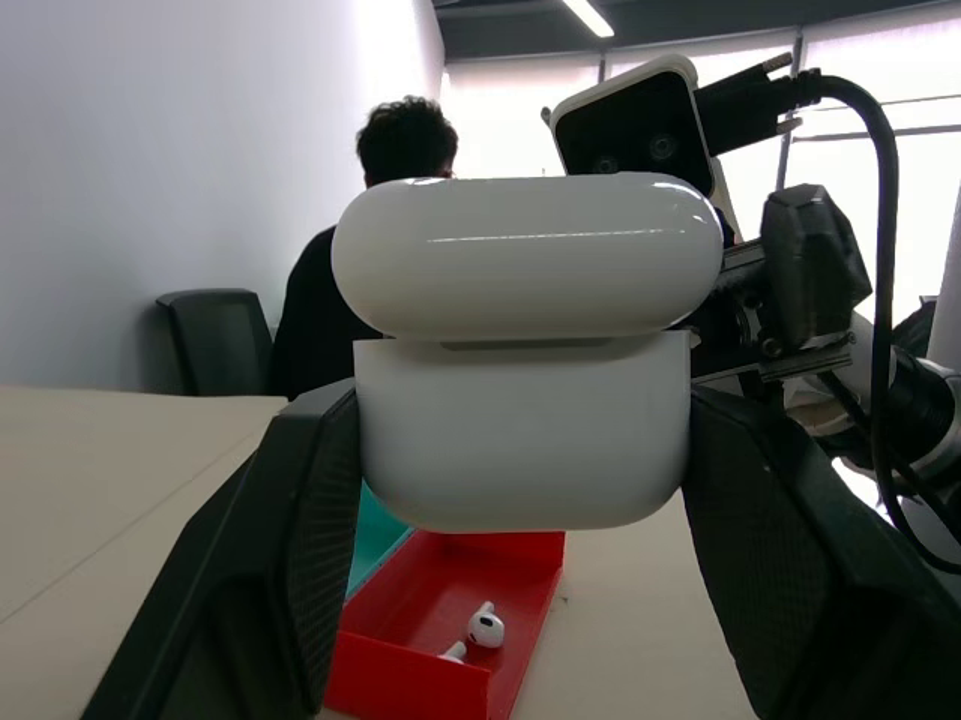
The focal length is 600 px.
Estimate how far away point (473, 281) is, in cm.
7.6
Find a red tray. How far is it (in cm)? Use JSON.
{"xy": [412, 611], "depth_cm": 32.4}
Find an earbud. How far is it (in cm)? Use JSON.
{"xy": [485, 629], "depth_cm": 29.2}
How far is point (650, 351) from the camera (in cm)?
8.6
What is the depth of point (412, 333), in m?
0.082
